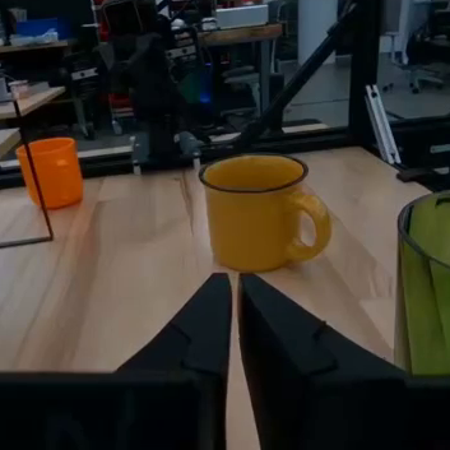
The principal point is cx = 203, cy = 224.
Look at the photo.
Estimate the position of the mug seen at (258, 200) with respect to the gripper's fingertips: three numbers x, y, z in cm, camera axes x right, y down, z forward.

(4.1, -4.2, 27.6)

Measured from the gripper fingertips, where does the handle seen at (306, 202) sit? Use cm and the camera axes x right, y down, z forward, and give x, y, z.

(8.8, -4.1, 28.3)

